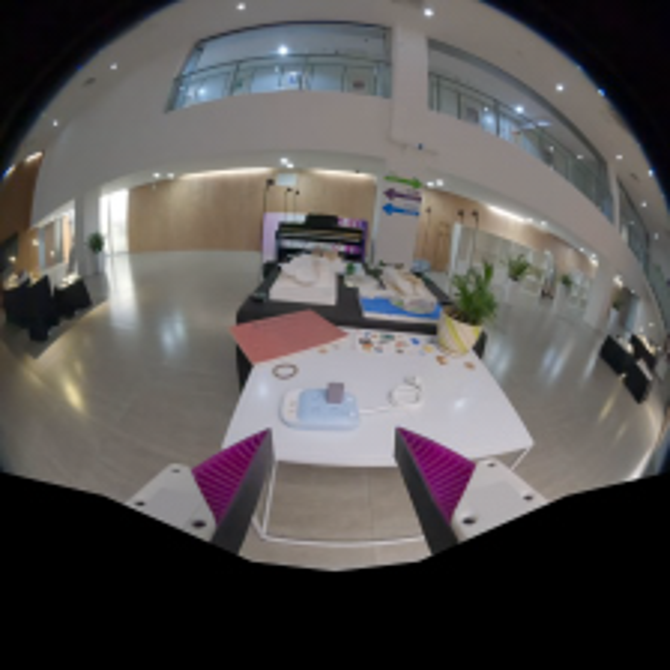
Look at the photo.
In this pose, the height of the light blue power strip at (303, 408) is 0.034 meters.
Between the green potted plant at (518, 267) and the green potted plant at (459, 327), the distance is 4.877 meters.
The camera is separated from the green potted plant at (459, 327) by 0.860 meters.
